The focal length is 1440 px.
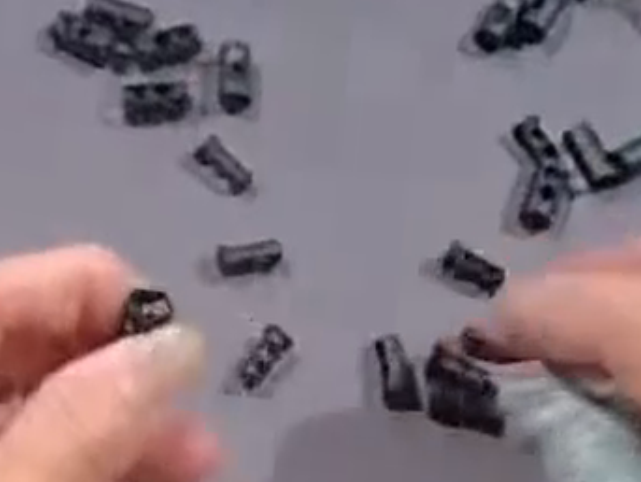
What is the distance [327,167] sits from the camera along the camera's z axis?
394mm

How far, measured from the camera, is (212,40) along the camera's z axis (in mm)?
406

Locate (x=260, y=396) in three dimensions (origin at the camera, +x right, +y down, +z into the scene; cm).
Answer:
(-1.5, 3.9, 35.7)

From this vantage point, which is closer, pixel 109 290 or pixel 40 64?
pixel 109 290

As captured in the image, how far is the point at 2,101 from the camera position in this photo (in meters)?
0.392

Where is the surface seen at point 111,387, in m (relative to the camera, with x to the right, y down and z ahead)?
(-0.039, 0.027, 0.267)

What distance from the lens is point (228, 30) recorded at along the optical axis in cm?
41.1

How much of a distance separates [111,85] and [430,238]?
9.7cm

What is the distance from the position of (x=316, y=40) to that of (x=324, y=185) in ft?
0.157

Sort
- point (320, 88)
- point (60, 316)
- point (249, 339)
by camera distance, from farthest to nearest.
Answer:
1. point (320, 88)
2. point (249, 339)
3. point (60, 316)

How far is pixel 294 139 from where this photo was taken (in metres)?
0.396

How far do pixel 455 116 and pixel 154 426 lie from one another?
163mm

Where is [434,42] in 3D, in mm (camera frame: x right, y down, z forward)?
(32, -57, 418)

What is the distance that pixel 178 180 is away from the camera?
15.24 inches

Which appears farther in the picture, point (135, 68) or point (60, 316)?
point (135, 68)

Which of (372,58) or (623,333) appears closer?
(623,333)

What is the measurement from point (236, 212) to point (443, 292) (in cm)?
5.9

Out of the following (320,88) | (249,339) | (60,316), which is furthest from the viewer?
(320,88)

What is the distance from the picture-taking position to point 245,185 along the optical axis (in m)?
0.385

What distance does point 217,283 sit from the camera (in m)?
0.374

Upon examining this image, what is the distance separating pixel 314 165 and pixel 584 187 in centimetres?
7.3

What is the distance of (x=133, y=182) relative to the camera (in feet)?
1.266

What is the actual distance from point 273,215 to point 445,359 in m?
0.060
